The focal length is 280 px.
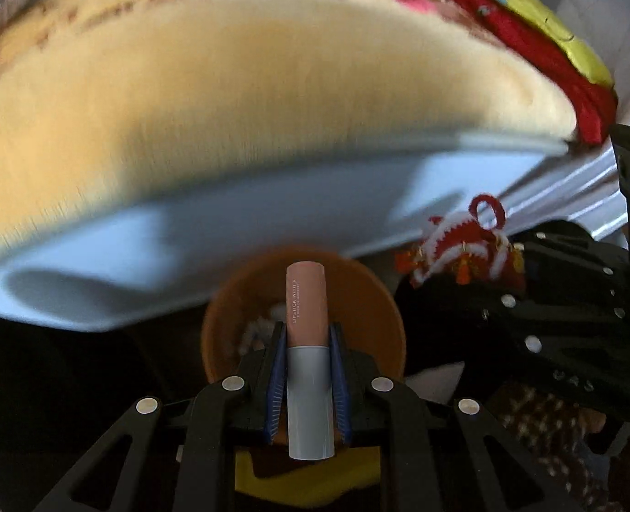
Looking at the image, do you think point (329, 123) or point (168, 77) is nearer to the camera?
point (168, 77)

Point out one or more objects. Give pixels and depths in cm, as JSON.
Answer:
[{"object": "big yellow fleece blanket", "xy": [239, 103], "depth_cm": 11.5}, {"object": "pale white side panel", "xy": [225, 222], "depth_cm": 25.0}, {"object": "orange bin", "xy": [366, 304], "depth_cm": 39.1}, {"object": "lipstick tube", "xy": [308, 360], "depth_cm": 10.3}]

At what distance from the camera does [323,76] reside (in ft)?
0.40

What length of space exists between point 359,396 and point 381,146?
0.16 metres

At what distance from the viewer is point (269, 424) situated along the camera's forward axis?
0.222ft

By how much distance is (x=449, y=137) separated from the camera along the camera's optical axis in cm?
19.3

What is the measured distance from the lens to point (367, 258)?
59.6 centimetres

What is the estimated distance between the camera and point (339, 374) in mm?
84

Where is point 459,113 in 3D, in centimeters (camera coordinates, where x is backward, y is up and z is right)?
(-16.5, 10.3, 10.4)

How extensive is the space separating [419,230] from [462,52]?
453mm

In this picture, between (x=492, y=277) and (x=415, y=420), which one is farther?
(x=492, y=277)

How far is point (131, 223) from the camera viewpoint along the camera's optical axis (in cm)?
18.2

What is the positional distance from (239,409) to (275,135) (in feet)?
0.41

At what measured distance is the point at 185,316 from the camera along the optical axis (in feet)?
1.55

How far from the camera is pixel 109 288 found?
273 mm

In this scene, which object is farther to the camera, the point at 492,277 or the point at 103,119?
the point at 492,277

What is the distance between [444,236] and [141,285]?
337 millimetres

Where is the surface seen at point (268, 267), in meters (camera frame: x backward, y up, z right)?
(-0.340, -0.014, -0.057)
